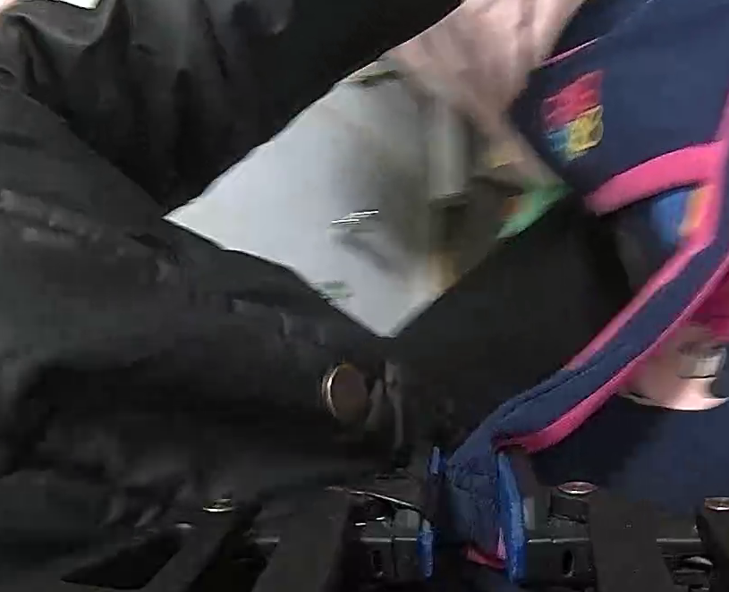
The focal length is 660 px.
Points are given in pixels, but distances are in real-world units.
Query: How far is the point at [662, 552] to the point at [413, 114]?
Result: 1564 mm.
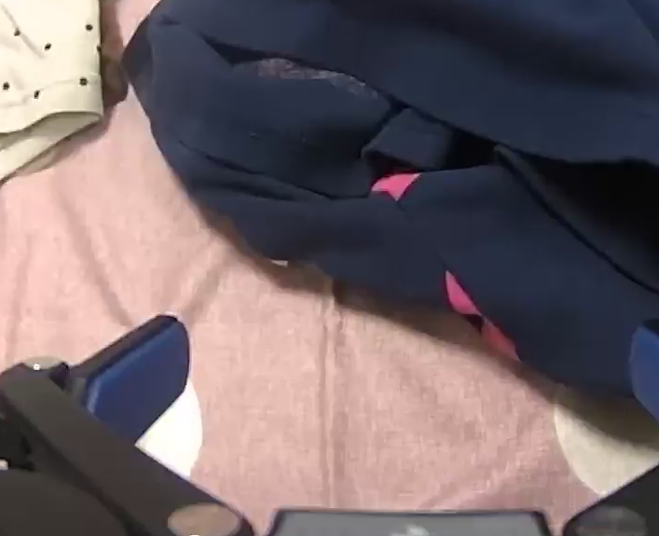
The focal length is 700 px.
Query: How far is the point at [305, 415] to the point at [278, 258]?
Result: 62 mm.
